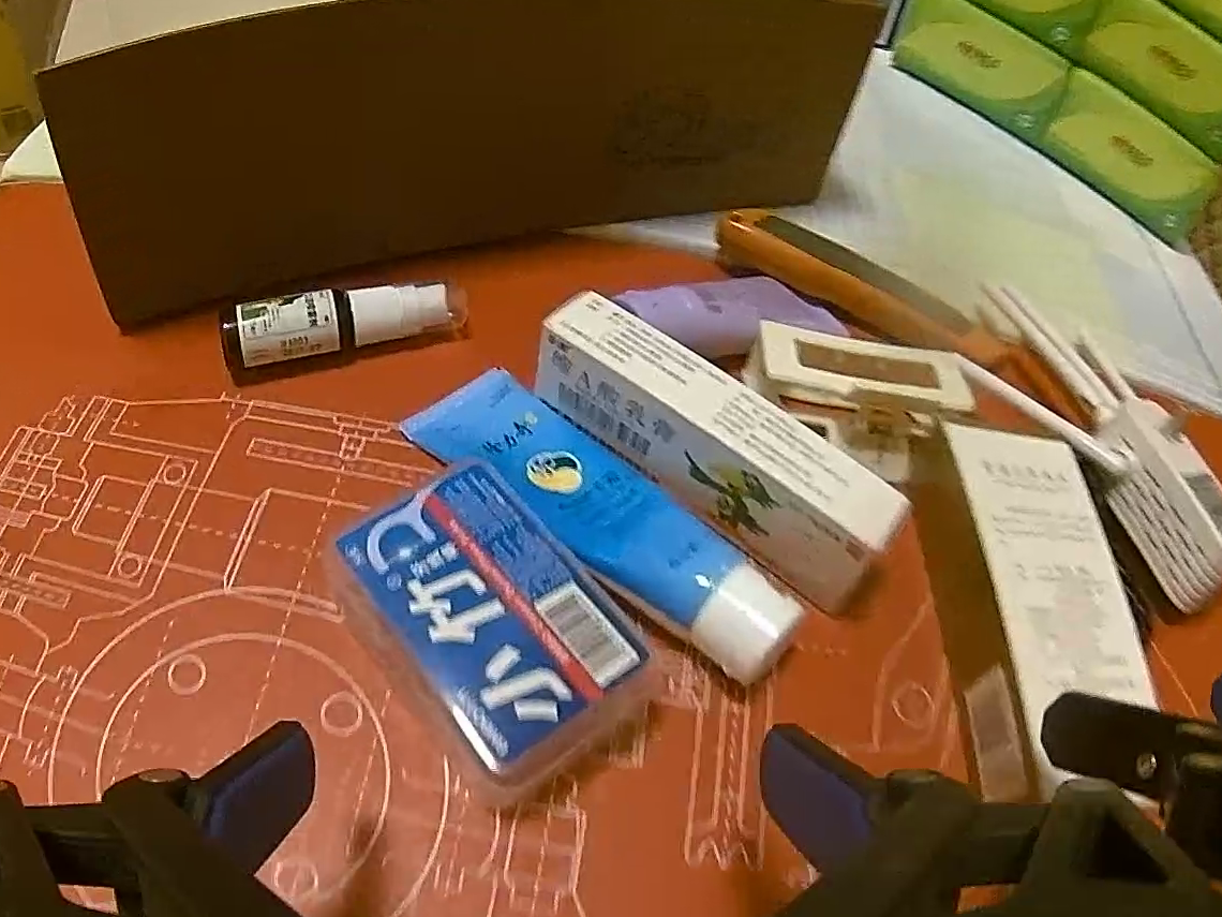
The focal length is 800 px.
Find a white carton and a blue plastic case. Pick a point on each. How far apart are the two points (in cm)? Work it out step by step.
White carton: pixel (740, 460), depth: about 22.8 cm
Blue plastic case: pixel (513, 639), depth: about 19.5 cm
Gap across the image: about 8.0 cm
Depth gap = 22.8 - 19.5 = 3.3 cm
Distance = sqrt(gap across the image^2 + depth gap^2) = sqrt(8.0^2 + 3.3^2) = 8.7 cm
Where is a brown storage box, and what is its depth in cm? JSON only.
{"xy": [287, 83], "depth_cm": 22.3}
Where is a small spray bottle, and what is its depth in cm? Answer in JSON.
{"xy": [264, 335], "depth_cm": 26.0}
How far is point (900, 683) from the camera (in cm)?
23.1
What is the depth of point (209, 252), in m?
0.269
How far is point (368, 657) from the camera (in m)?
0.222
